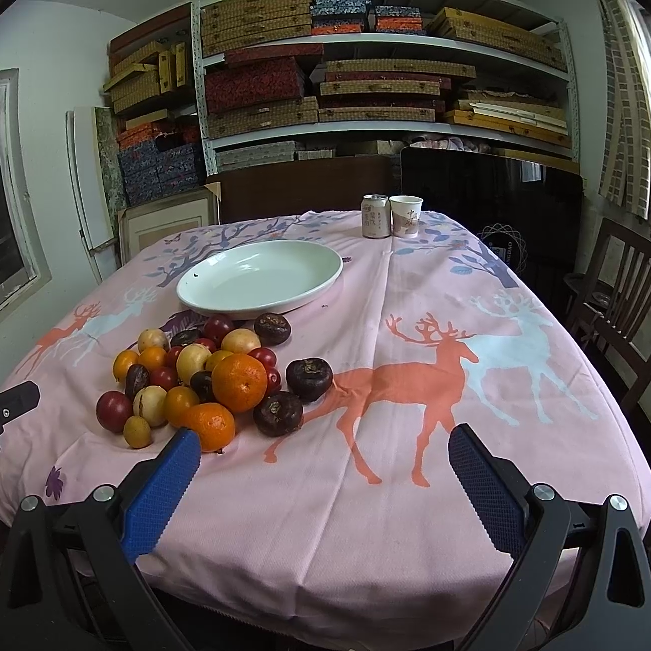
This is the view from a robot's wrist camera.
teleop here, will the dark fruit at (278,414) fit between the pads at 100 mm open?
yep
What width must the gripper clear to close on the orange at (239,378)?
46 mm
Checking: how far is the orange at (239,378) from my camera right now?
235 mm
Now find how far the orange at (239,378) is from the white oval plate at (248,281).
292 mm
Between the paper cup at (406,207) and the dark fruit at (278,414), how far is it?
520 mm
